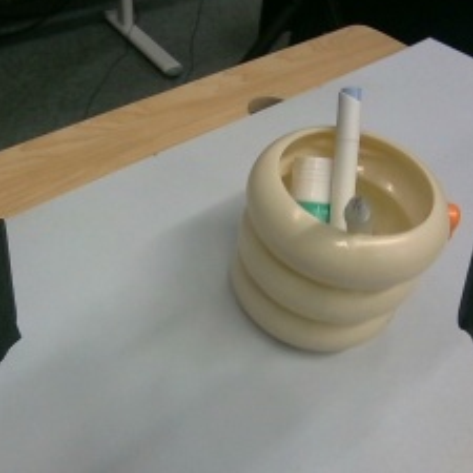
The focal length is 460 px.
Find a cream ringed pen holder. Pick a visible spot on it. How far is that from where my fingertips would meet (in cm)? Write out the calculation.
Where the fingertips would meet: pixel (234, 247), depth ≈ 11.2 cm
Cream ringed pen holder: pixel (324, 278), depth ≈ 21.2 cm
Ahead = object depth - fingertip depth = 21.2 - 11.2 = 10.0 cm
Right of the fingertips ≈ 5.1 cm
Down from the fingertips ≈ 2.0 cm
Straight-line distance = √(ahead² + right² + down²) = √(10.0² + 5.1² + 2.0²) = 11.4 cm
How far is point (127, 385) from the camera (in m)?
0.251
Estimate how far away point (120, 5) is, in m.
1.680
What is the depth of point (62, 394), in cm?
24.5
